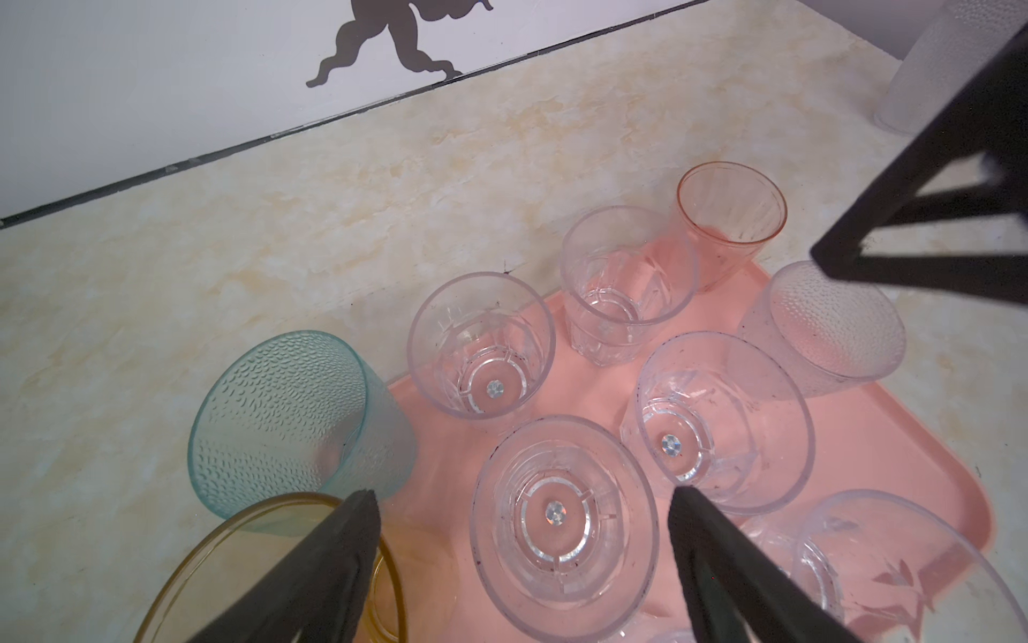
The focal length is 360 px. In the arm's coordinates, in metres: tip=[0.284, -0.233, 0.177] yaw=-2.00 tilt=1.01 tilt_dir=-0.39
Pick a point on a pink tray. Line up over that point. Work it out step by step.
Pink tray: at (879, 449)
Going straight down, the gripper lands at: (531, 527)
Offset right in the image ≈ 0.241 m
Offset up in the image ≈ 0.041 m
Image right, in the arm's axes = (cos(yaw), sin(yaw)) = (cos(-2.00), sin(-2.00)) = (-0.416, -0.909)
Image up, in the arm's axes = (-sin(yaw), cos(yaw)) = (0.909, -0.416)
Move = offset right * image right + offset up * image up = 0.241 * (-0.416, -0.909) + 0.041 * (0.909, -0.416) = (-0.063, -0.236) m
Target = tip + move = (0.284, -0.233) + (-0.063, -0.236) = (0.221, -0.469) m
Length of the move = sqrt((-0.063)^2 + (-0.236)^2) = 0.244 m
Lined up already (within 0.02 m)? 0.244 >= 0.02, so no
